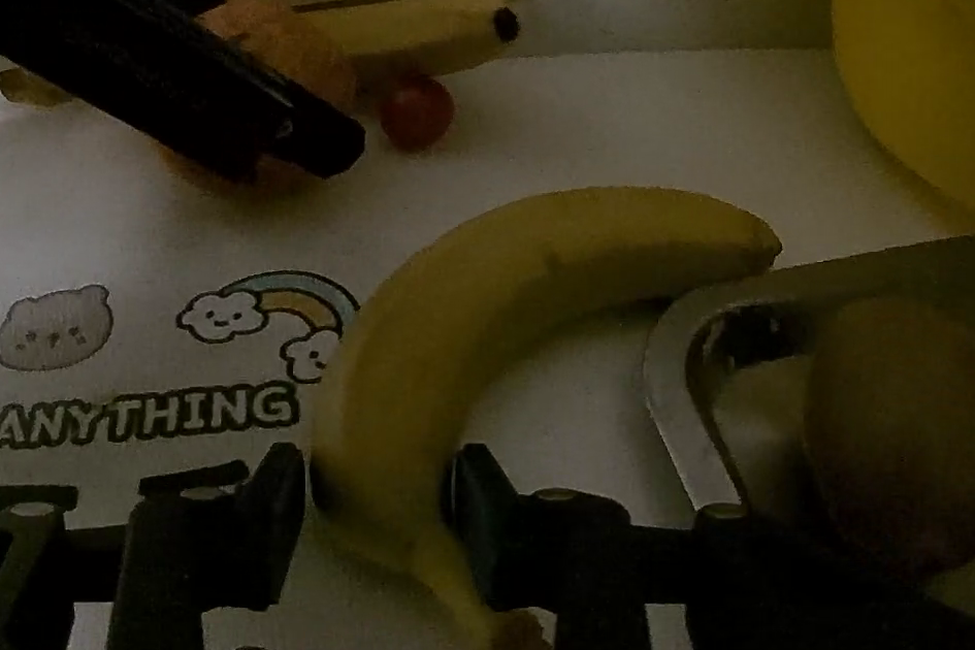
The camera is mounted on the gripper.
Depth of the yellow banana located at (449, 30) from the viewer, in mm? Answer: I'd estimate 240 mm.
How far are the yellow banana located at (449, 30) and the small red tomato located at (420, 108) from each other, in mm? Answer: Around 32 mm, point to point.
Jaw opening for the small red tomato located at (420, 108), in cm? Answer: About 2.7 cm.
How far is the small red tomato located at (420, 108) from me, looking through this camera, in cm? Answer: Looks like 26.3 cm.
